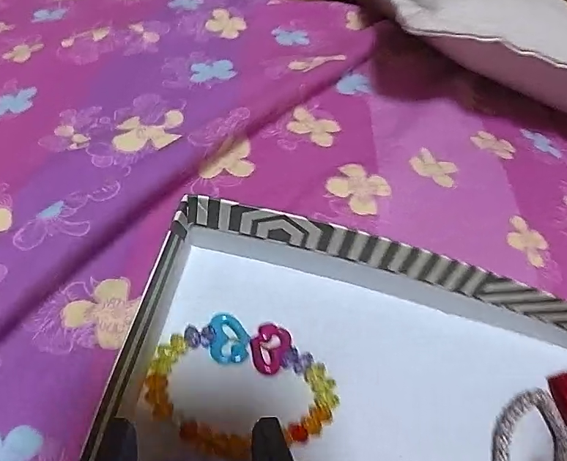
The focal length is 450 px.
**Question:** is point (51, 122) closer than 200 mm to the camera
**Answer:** no

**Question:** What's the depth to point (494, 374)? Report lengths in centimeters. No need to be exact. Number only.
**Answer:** 21

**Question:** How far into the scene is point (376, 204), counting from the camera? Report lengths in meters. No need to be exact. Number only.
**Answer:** 0.27

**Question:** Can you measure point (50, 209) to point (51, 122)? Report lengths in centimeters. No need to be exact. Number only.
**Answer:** 11

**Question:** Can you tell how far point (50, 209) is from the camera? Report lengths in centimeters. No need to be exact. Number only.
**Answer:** 20

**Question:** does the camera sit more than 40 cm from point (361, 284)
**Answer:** no

